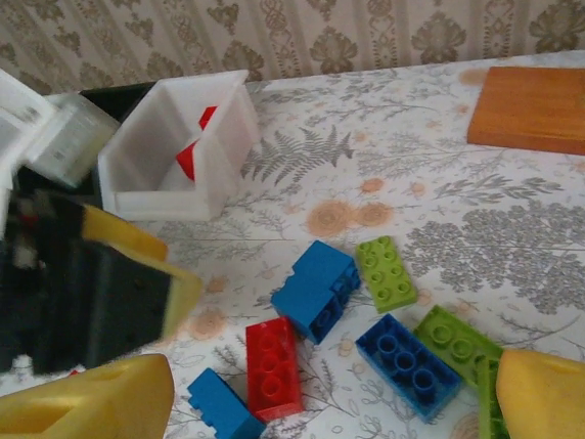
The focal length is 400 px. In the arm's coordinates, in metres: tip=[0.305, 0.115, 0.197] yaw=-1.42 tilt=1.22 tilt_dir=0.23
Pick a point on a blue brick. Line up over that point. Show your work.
Blue brick: pixel (419, 377)
Spot straight below the gripper: below the picture
Error right in the picture ≈ 0.018 m
Error up in the picture ≈ 0.063 m
Picture right, in the arm's axes = (cos(yaw), sin(yaw)) = (cos(-1.42), sin(-1.42)) = (0.150, -0.989)
Picture up, in the arm's axes = (-sin(yaw), cos(yaw)) = (0.989, 0.150)
Move = error right × picture right + error up × picture up = 0.018 × (0.150, -0.989) + 0.063 × (0.989, 0.150) = (0.065, -0.008) m
Target = tip + move = (0.305, 0.115) + (0.065, -0.008) = (0.370, 0.107) m
Length of the move = √(0.065² + (-0.008)²) = 0.065 m
Lined up already (within 0.02 m)? 0.065 ≥ 0.02, so no
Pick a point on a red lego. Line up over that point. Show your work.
Red lego: pixel (273, 375)
Spot straight below the gripper: below the picture
Error right in the picture ≈ -0.078 m
Error up in the picture ≈ 0.075 m
Picture right, in the arm's axes = (cos(yaw), sin(yaw)) = (cos(-1.42), sin(-1.42)) = (0.150, -0.989)
Picture up, in the arm's axes = (-sin(yaw), cos(yaw)) = (0.989, 0.150)
Move = error right × picture right + error up × picture up = -0.078 × (0.150, -0.989) + 0.075 × (0.989, 0.150) = (0.062, 0.088) m
Target = tip + move = (0.305, 0.115) + (0.062, 0.088) = (0.367, 0.203) m
Length of the move = √(0.062² + 0.088²) = 0.108 m
Lined up already (within 0.02 m)? 0.108 ≥ 0.02, so no
